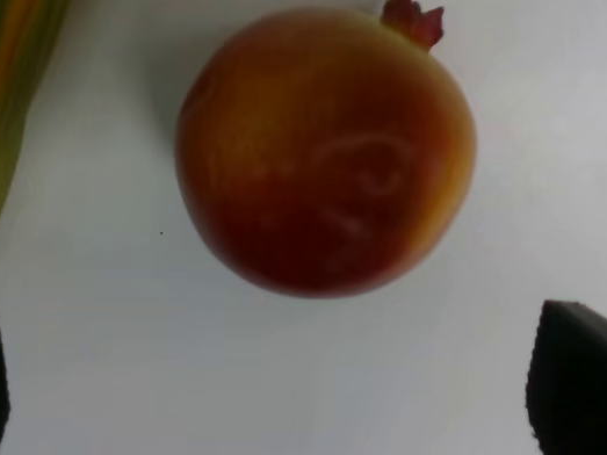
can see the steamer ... False.
